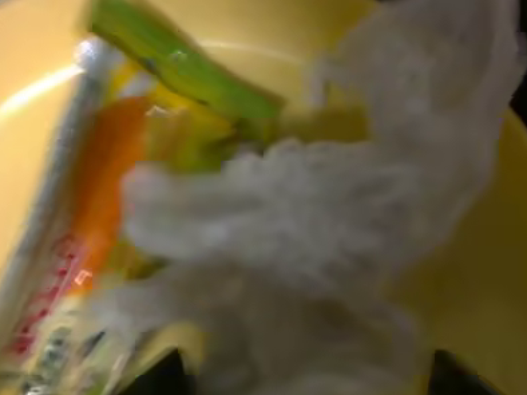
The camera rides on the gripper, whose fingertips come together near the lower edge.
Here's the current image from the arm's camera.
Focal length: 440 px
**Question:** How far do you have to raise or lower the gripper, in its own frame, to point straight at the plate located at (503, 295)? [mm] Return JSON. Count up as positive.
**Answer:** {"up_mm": 16}

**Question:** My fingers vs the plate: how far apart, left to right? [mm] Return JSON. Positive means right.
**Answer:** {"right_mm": 46}

